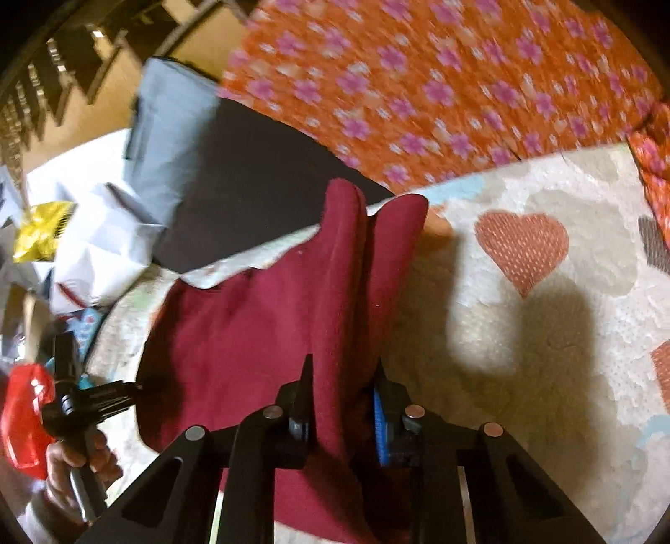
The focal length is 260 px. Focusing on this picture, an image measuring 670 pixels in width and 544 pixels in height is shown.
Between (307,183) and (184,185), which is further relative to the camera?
(184,185)

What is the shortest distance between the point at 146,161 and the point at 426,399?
0.638m

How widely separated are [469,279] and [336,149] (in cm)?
23.4

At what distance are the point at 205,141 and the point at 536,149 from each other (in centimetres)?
47.9

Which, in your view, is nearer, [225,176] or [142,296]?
[225,176]

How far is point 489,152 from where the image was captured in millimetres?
245

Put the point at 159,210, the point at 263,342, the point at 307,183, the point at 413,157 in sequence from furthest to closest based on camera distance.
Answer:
the point at 159,210
the point at 307,183
the point at 413,157
the point at 263,342

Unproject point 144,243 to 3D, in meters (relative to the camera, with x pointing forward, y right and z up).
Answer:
(0.581, -0.552, 0.152)

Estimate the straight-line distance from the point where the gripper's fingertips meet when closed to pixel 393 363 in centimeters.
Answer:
6.9

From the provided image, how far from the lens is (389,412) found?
7.8 centimetres

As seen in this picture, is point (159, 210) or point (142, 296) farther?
point (142, 296)

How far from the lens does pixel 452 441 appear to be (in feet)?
0.204

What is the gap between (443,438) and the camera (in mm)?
64

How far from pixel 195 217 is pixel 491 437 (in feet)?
1.822

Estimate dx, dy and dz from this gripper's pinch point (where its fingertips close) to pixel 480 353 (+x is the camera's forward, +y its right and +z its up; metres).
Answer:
(0.025, 0.096, -0.002)

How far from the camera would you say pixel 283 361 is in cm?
20.0

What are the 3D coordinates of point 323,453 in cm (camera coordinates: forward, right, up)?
(7.6, -0.4, -5.3)

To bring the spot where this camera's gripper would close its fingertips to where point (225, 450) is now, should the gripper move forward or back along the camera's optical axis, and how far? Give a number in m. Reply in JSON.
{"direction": "back", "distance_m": 0.064}

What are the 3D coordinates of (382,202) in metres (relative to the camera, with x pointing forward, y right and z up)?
(0.333, 0.062, 0.129)

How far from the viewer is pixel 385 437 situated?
0.232ft

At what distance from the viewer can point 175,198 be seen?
17.51 inches

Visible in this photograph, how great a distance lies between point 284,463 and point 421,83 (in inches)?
13.18

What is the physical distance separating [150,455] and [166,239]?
501mm

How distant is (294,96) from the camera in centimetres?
24.1

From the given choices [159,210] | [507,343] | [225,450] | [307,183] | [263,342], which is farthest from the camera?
[159,210]

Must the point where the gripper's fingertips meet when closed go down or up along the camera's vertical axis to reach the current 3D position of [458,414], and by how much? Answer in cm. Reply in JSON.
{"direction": "down", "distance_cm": 3.9}

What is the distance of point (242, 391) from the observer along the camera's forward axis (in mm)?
205
